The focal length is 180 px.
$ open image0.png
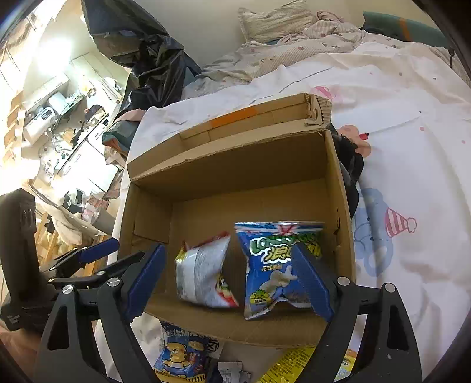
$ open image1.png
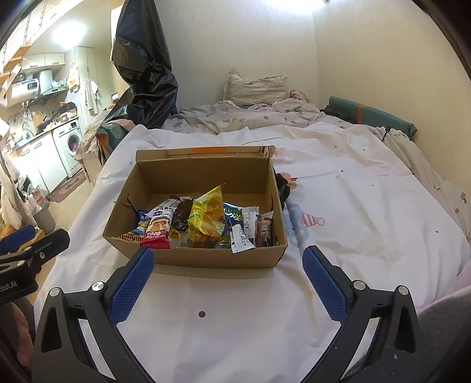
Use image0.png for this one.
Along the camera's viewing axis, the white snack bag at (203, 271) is 20 centimetres out.
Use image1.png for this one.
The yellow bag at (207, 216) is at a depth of 26 centimetres.
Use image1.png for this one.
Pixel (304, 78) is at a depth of 142 centimetres.
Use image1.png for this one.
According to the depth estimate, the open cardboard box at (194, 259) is 26 centimetres from the camera.
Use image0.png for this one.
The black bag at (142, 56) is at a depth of 70 centimetres.
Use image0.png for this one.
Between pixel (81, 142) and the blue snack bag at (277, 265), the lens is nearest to the blue snack bag at (277, 265).
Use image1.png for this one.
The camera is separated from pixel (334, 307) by 6 centimetres.
